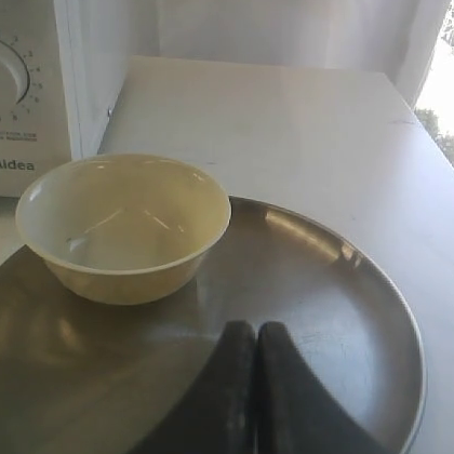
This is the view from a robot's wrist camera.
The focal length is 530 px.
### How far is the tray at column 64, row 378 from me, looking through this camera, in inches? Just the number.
10.1

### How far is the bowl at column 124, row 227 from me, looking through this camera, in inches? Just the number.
14.2

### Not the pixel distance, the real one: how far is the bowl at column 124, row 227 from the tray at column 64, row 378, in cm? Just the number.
12.5

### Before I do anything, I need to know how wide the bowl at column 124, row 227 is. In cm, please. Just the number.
11.5

